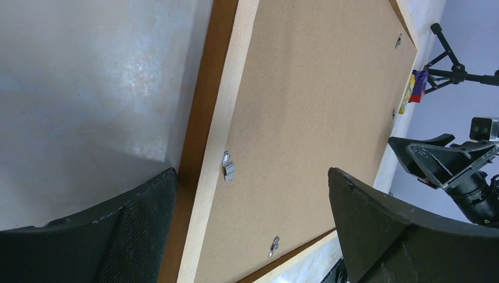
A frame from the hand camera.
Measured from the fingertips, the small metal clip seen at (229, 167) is 28 mm away.
